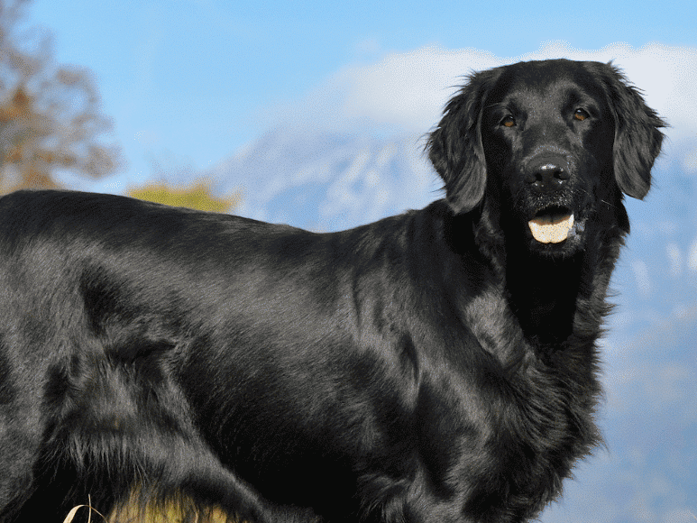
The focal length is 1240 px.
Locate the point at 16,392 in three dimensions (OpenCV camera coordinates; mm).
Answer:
(-1039, 415, 4104)

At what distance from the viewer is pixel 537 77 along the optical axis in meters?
3.97

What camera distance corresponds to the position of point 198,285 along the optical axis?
4.21 metres

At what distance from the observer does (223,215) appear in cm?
449

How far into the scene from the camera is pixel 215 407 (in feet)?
13.7

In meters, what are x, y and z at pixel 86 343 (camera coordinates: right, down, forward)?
(-0.84, 0.26, 4.16)

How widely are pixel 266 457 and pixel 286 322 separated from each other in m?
0.45

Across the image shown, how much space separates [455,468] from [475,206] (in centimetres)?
82

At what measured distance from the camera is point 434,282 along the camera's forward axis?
394 centimetres

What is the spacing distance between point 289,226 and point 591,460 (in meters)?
1.35

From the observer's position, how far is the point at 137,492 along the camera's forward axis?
432 cm

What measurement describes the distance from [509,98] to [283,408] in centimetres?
125

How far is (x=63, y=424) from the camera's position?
4.17 m

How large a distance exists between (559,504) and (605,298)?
0.70 meters

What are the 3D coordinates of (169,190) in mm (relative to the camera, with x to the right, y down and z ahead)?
(-4197, -1678, 30268)

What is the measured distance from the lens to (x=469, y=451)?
3790mm

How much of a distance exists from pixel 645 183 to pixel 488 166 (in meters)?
0.54

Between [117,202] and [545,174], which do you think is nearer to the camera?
[545,174]

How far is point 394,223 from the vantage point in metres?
4.23
